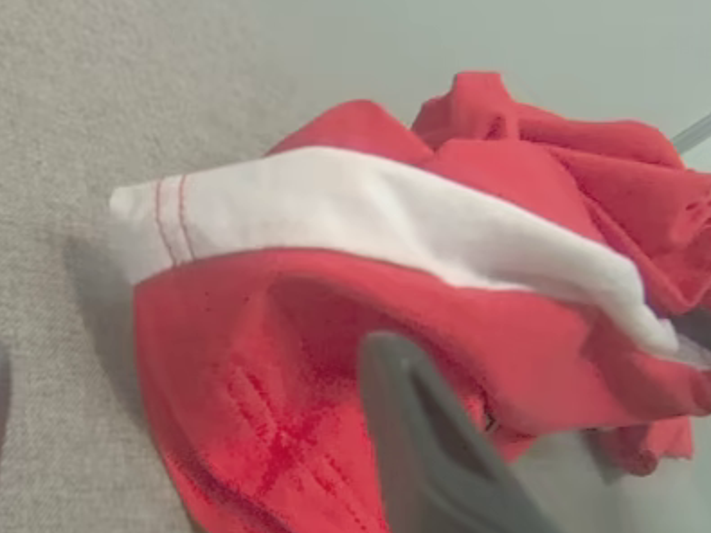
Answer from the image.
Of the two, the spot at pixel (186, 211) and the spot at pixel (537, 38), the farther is the spot at pixel (537, 38).
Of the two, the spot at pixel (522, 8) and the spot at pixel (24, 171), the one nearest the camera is the spot at pixel (24, 171).
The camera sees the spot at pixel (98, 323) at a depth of 18.6 centimeters.
